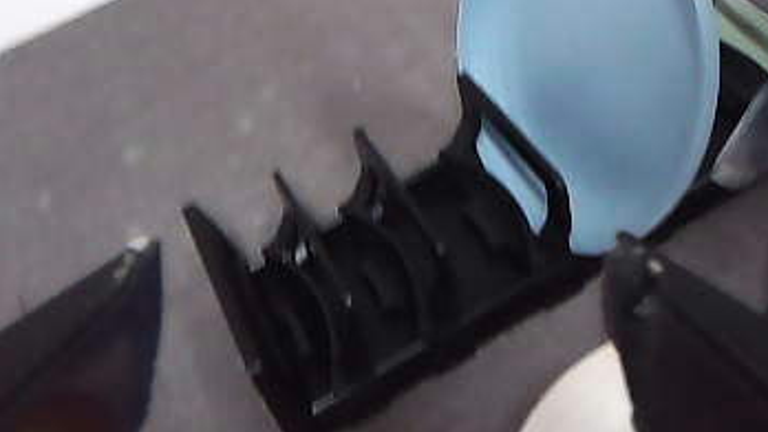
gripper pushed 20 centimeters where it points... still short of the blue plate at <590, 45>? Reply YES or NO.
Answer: YES.
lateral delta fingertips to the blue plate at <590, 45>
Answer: For the blue plate at <590, 45>: 10.9 centimeters right.
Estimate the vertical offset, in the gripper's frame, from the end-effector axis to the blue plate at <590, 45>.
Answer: Shift 10.5 centimeters down.
